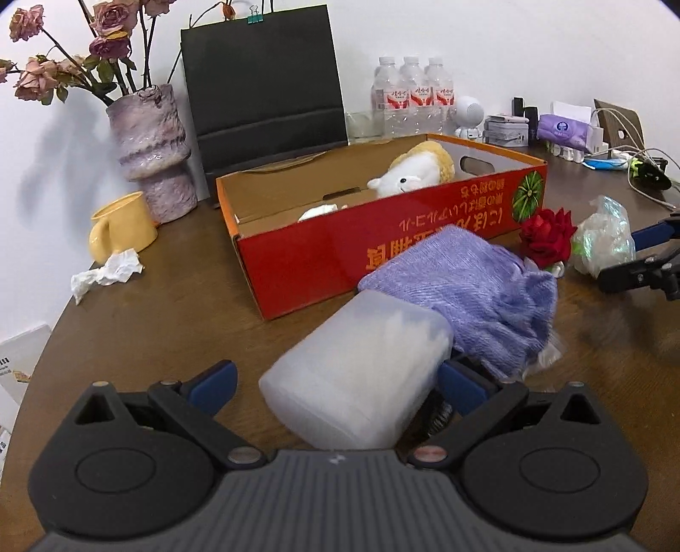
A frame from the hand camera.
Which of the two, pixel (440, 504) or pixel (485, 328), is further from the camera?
pixel (485, 328)
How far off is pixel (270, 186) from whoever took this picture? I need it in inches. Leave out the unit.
15.9
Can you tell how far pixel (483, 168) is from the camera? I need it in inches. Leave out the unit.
14.8
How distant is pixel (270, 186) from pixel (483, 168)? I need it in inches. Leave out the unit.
11.3
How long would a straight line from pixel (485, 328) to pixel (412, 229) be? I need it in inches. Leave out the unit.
4.5
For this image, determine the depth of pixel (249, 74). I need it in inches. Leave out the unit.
16.6
